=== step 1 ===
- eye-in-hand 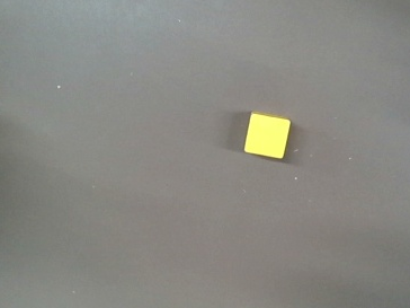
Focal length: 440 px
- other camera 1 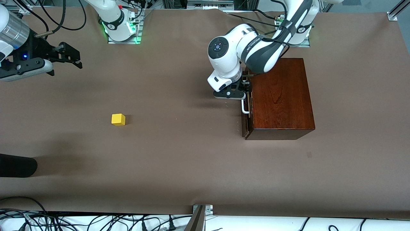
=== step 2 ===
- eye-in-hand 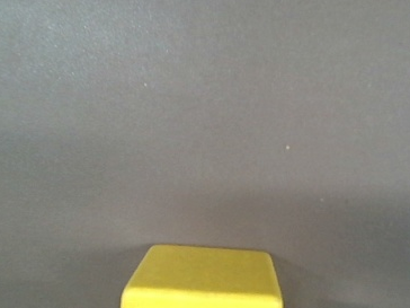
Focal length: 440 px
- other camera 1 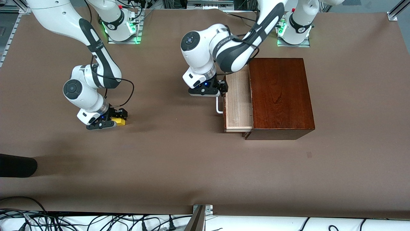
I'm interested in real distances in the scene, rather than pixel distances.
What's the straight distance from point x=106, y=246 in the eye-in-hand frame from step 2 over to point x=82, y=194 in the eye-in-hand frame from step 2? 2.4 cm
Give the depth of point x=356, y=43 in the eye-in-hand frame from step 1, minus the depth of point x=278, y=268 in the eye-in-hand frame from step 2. 38.1 cm
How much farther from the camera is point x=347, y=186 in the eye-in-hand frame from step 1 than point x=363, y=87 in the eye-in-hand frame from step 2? 41.9 cm
